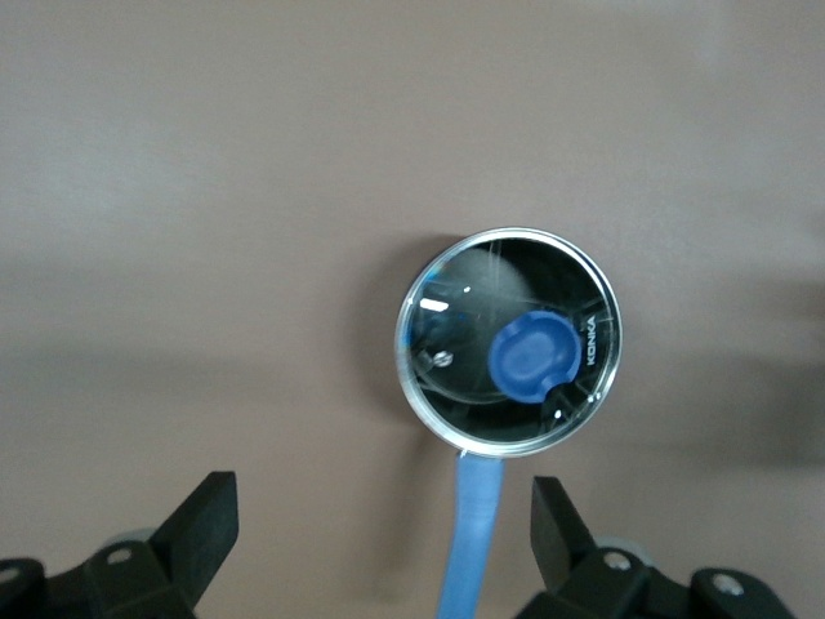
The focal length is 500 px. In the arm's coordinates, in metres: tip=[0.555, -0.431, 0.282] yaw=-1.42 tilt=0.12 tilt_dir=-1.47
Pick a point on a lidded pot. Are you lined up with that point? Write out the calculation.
Lidded pot: at (509, 341)
Where the gripper would land: (367, 355)
Offset right in the picture ~ 0.093 m
Offset up in the picture ~ 0.027 m
Picture right, in the arm's axes = (cos(yaw), sin(yaw)) = (cos(-1.42), sin(-1.42)) = (0.150, -0.989)
Picture up, in the arm's axes = (-sin(yaw), cos(yaw)) = (0.989, 0.150)
Move = offset right * picture right + offset up * picture up = 0.093 * (0.150, -0.989) + 0.027 * (0.989, 0.150) = (0.041, -0.088) m
New position = tip + move = (0.555, -0.431) + (0.041, -0.088) = (0.596, -0.519) m
Length of the move = sqrt(0.041**2 + (-0.088)**2) = 0.097 m
Lined up (within 0.02 m)? 0.097 >= 0.02, so no
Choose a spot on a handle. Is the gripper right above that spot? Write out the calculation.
Handle: at (471, 543)
Where the gripper would land: (367, 355)
Offset right in the picture ~ 0.073 m
Offset up in the picture ~ -0.133 m
Picture right, in the arm's axes = (cos(yaw), sin(yaw)) = (cos(-1.42), sin(-1.42)) = (0.150, -0.989)
Picture up, in the arm's axes = (-sin(yaw), cos(yaw)) = (0.989, 0.150)
Move = offset right * picture right + offset up * picture up = 0.073 * (0.150, -0.989) + (-0.133) * (0.989, 0.150) = (-0.121, -0.092) m
New position = tip + move = (0.555, -0.431) + (-0.121, -0.092) = (0.434, -0.523) m
Length of the move = sqrt((-0.121)**2 + (-0.092)**2) = 0.152 m
Lined up (within 0.02 m)? 0.152 >= 0.02, so no
